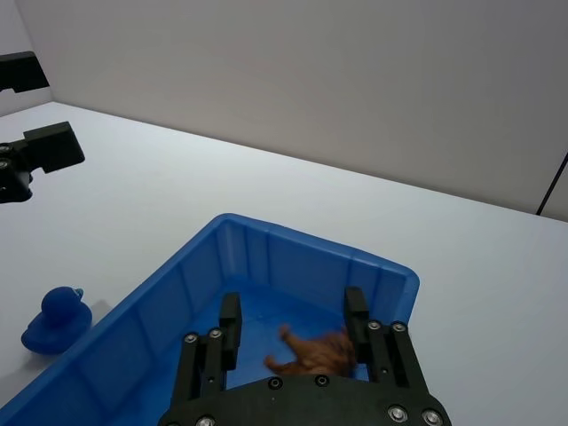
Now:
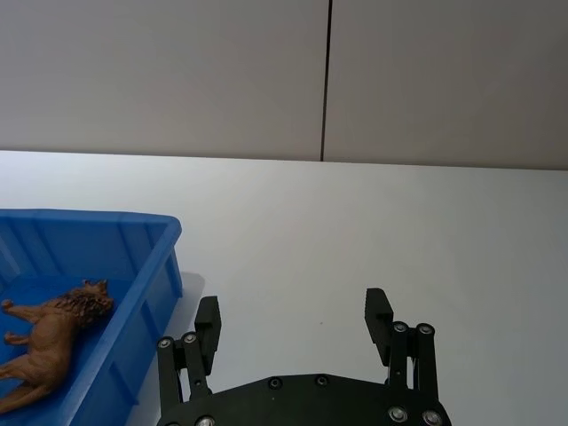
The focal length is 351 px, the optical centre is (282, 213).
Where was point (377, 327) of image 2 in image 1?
on the gripper
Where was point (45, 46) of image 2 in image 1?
[277, 51]
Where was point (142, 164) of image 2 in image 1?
[336, 177]
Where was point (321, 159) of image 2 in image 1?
[538, 212]
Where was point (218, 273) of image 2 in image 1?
[427, 333]
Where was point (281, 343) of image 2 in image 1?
out of view
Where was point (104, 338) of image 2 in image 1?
hidden
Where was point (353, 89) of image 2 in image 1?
out of view
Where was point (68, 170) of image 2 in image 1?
[267, 170]
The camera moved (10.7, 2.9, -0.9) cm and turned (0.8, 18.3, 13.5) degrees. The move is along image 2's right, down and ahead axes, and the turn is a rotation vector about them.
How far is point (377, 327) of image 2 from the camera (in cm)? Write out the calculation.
Same point in image 1: it moves with the camera, so can't triangulate
Estimated depth ≈ 15.9 cm
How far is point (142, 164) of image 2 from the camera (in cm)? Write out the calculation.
Same point in image 1: (336, 177)
Lens distortion: small
Without the rotation = (336, 177) rotated by (-0.8, -18.3, -13.5) degrees = (215, 183)
Parallax in x = 215 − 142 = 73 px
Pixels from centre = 215 − 282 = -67 px
Depth = (focal length × move right − pixels from centre × move ahead) ÷ parallax = (351 × 10.7 − (-67) × (-0.9)) ÷ 73 = (3755.7 − 60.3) ÷ 73 = 3695.4 ÷ 73 = 50.6 cm
